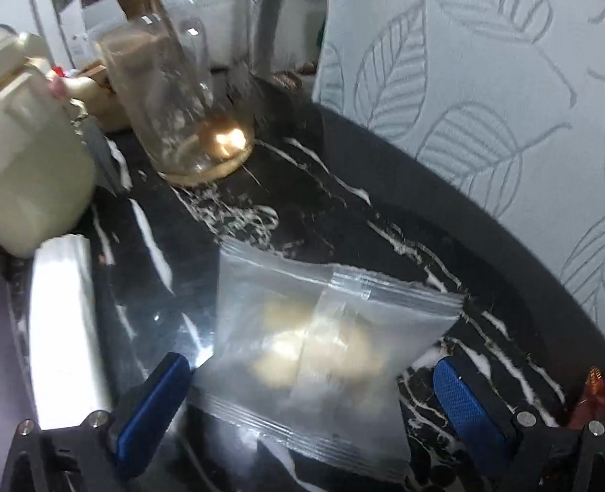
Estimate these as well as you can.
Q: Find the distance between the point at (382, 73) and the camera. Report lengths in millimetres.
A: About 211 mm.
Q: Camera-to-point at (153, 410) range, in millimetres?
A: Approximately 73 mm.
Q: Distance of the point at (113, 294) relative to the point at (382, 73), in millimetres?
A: I get 251 mm.
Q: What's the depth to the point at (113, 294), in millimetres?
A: About 134 mm.
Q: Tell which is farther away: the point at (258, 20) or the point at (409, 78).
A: The point at (258, 20) sits farther back.
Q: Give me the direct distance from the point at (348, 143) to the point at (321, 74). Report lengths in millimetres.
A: Roughly 102 mm in a straight line.
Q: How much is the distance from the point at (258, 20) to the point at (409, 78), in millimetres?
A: My estimate is 204 mm.
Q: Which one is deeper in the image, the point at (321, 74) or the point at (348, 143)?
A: My answer is the point at (321, 74).
